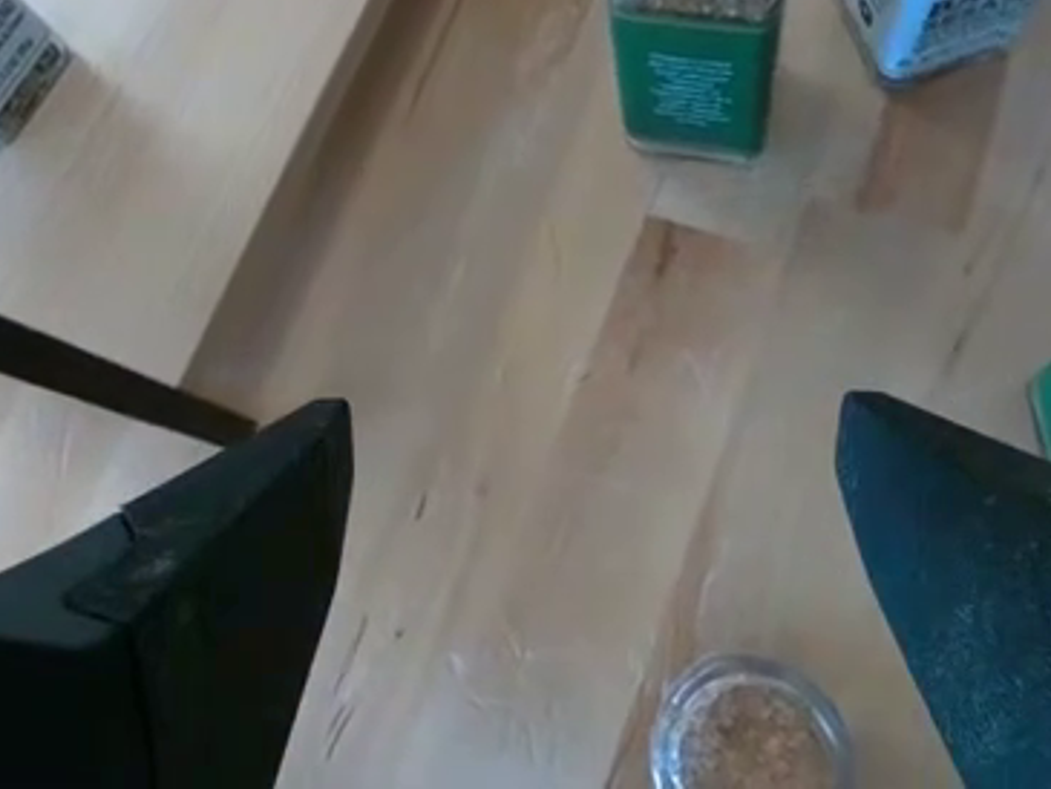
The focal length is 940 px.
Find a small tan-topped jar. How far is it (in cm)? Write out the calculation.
Pixel: (752, 735)
Endpoints: (657, 721), (842, 721)
Size in pixels = 842 - 657 = 185 px
True size ≈ 3.7 cm
Depth = focal length * true size / size in pixels = 940 * 3.7 / 185 = 18.8 cm
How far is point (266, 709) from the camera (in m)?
0.081
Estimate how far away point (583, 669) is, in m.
0.245
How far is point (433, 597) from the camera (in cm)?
25.9
